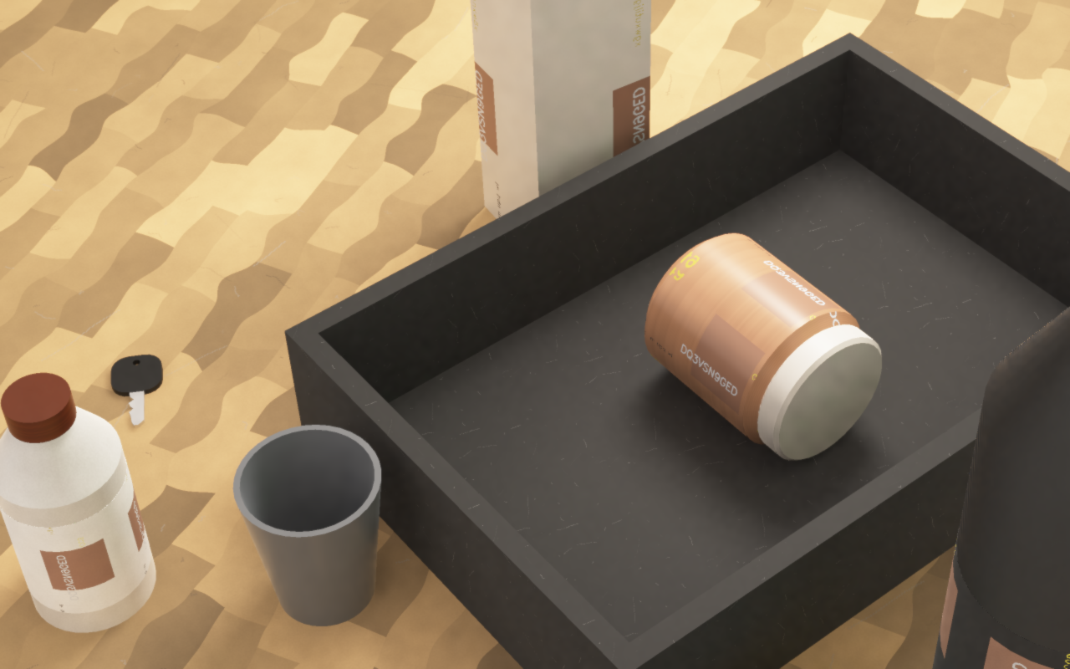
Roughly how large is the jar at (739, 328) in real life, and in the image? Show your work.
True size ≈ 11.9 cm
Edge pixels: (668, 271), (855, 421)
Size in the image = √((855 − 668)² + (421 − 271)²) = 240 px
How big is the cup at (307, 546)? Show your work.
True size ≈ 9.3 cm
Edge pixels: (307, 426), (307, 624)
Size in the image = 624 − 426 = 198 px
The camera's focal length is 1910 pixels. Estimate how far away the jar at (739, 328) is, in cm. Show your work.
Depth = focal length × true size ÷ size in the image = 1910 × 11.9 ÷ 240 = 94.7 cm
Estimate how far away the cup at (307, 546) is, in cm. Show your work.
Depth = focal length × true size ÷ size in the image = 1910 × 9.3 ÷ 198 = 89.7 cm
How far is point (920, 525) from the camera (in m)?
0.875
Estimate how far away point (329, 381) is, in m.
0.906
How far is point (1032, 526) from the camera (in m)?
0.647
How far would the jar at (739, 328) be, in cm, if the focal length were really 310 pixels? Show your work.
Depth = focal length × true size ÷ size in the image = 310 × 11.9 ÷ 240 = 15.4 cm
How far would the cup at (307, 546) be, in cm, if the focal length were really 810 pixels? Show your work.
Depth = focal length × true size ÷ size in the image = 810 × 9.3 ÷ 198 = 38.0 cm
